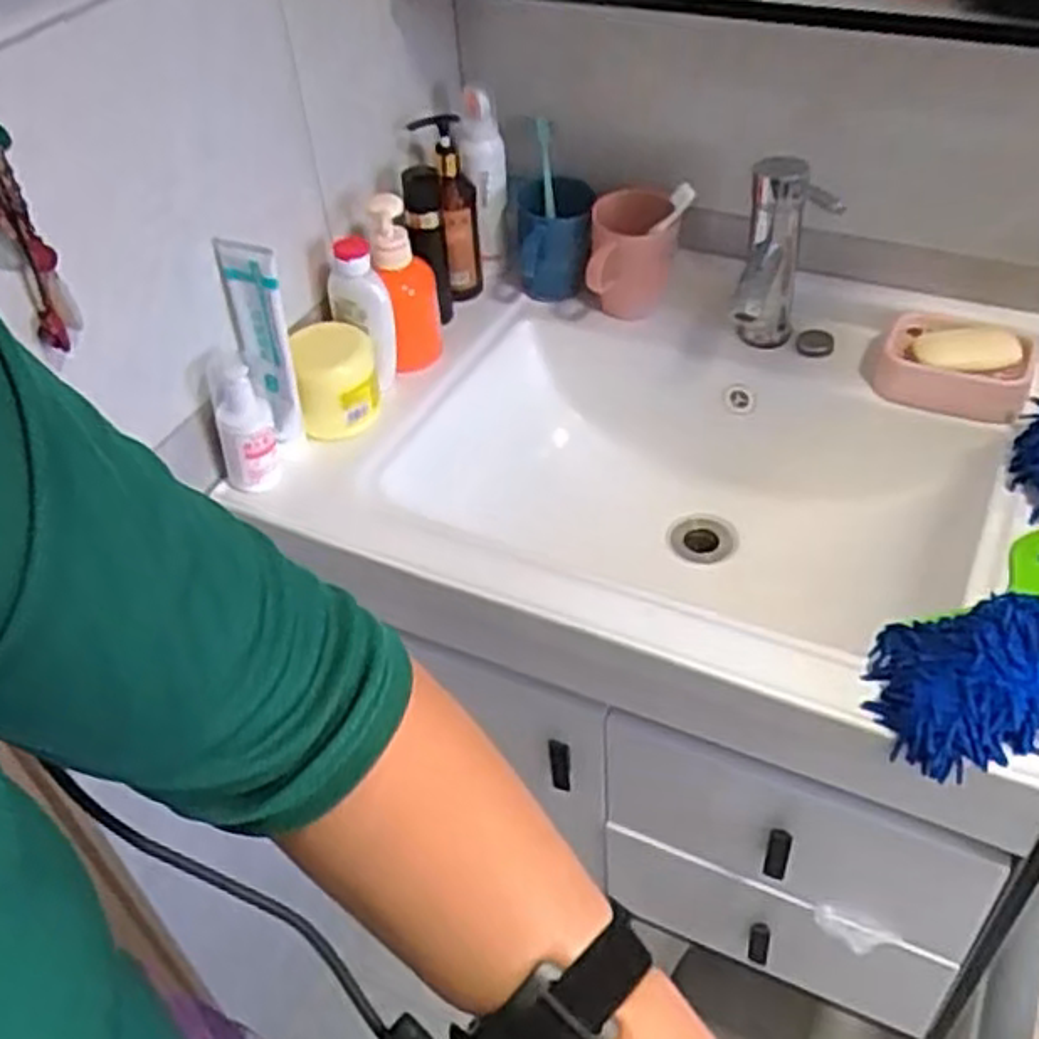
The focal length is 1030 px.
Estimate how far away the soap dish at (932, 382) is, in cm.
89.7
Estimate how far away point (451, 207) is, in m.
0.97
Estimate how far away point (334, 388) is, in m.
0.89
